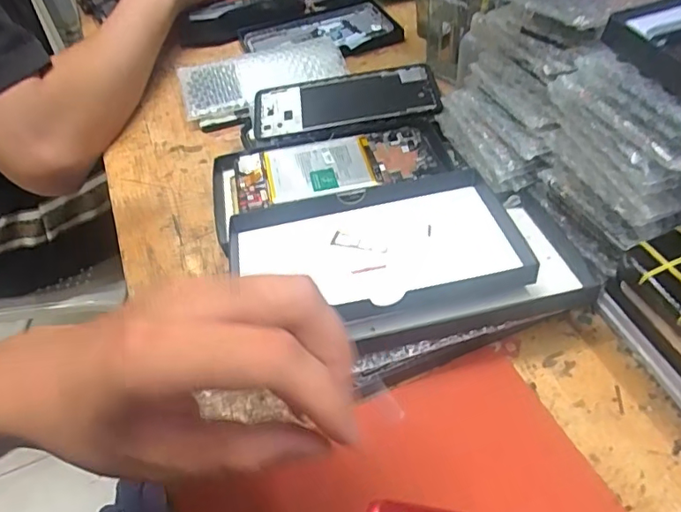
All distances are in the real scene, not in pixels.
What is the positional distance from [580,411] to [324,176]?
23.2 cm

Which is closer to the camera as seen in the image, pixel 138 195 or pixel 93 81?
pixel 138 195

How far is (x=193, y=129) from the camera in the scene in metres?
0.507

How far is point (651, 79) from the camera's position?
0.834 feet

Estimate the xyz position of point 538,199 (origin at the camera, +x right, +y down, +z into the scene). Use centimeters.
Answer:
(13.5, -3.8, 36.1)

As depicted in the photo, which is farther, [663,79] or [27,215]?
[27,215]

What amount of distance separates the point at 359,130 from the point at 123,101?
29.6 centimetres

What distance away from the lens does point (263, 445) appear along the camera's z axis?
19.6cm

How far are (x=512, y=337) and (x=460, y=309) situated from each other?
2.31 inches

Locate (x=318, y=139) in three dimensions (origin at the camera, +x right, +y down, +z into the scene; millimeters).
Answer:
(-18, -95, 433)

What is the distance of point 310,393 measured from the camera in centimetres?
17.9

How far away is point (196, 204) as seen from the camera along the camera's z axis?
1.444 ft

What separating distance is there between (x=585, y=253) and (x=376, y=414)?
6.38 inches

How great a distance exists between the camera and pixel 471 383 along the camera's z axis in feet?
1.007

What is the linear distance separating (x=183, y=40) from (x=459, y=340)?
49.7cm

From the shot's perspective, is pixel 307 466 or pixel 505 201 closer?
pixel 307 466

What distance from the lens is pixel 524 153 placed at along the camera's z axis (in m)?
0.343

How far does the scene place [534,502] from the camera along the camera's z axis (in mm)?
266

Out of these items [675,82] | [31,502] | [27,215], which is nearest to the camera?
[675,82]

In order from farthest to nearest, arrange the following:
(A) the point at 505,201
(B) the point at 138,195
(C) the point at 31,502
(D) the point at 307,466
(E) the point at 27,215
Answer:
(C) the point at 31,502, (E) the point at 27,215, (B) the point at 138,195, (A) the point at 505,201, (D) the point at 307,466

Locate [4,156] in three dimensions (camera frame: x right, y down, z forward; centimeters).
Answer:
(-29.0, -8.6, 45.6)

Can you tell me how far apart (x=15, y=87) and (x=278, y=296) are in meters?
0.359

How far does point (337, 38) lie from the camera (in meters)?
0.581
